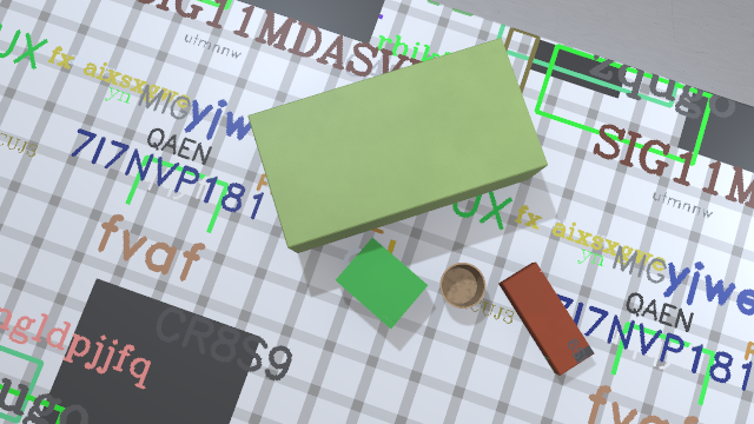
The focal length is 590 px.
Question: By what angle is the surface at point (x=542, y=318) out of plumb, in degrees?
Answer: 90 degrees

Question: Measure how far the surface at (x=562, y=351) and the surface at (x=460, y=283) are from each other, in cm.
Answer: 8 cm

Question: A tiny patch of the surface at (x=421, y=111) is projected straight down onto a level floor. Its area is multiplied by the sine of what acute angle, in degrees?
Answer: 90 degrees

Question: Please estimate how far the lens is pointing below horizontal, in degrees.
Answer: 82 degrees

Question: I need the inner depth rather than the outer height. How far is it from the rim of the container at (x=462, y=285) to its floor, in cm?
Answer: 2 cm

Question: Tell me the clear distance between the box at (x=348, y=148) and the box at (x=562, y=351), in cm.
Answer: 6 cm

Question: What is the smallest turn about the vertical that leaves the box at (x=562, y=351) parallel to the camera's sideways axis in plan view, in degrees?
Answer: 59 degrees

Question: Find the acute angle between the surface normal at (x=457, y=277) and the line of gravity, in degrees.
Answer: 0 degrees

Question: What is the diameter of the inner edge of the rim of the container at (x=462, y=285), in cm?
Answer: 3 cm

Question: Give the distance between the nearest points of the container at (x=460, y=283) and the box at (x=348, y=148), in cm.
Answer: 4 cm

